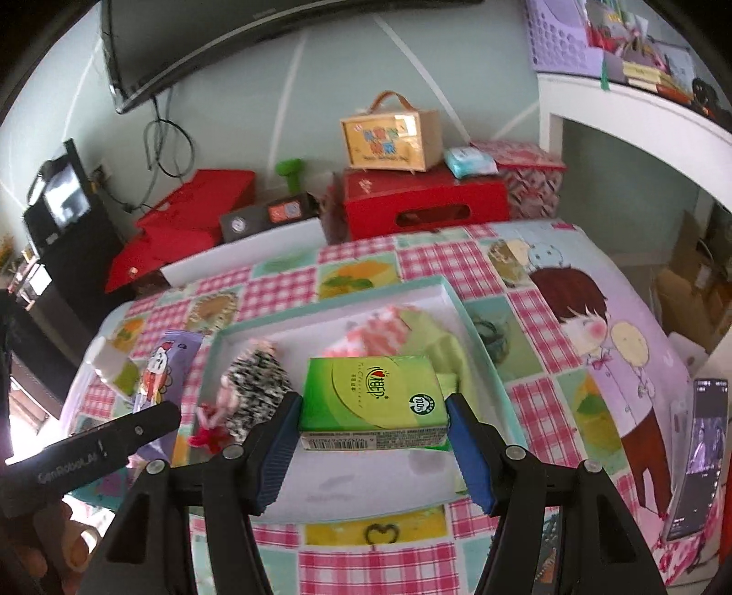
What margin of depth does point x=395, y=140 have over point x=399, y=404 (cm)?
39.3

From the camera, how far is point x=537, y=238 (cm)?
37.9

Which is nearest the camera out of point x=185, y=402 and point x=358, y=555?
point x=358, y=555

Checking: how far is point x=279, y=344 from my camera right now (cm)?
32.8

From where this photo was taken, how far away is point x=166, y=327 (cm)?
40.7

